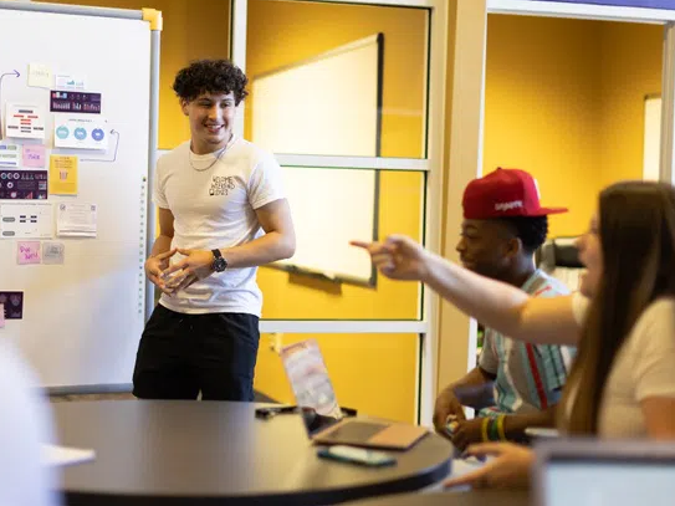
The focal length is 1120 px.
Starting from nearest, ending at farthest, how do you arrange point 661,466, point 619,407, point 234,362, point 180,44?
point 661,466
point 619,407
point 234,362
point 180,44

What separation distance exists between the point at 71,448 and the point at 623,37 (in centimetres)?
569

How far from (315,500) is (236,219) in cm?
195

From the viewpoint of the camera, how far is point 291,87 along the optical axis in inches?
183

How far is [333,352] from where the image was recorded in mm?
4827

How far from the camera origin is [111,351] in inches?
158

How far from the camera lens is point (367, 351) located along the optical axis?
483cm

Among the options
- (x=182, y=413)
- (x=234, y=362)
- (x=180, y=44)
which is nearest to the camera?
(x=182, y=413)

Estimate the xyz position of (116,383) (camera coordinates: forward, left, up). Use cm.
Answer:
(404, 80, -47)

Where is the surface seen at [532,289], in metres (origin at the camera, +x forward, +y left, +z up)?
(2.67, -0.46, -0.09)

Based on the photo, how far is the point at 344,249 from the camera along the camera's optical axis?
15.8 ft

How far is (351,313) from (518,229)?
207 centimetres

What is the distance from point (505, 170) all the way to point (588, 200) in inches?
181

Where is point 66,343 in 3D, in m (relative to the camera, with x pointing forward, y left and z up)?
(3.95, 0.96, -0.32)

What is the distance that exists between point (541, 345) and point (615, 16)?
2.86m

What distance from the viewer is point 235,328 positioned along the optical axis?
3.64 meters

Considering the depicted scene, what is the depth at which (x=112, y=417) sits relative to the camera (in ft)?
7.96

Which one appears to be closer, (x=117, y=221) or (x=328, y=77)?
(x=117, y=221)

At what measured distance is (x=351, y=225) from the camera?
4.77 metres

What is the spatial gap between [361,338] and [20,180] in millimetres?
1648

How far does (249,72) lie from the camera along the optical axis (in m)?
4.53

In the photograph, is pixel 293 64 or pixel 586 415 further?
pixel 293 64

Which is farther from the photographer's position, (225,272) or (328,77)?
(328,77)
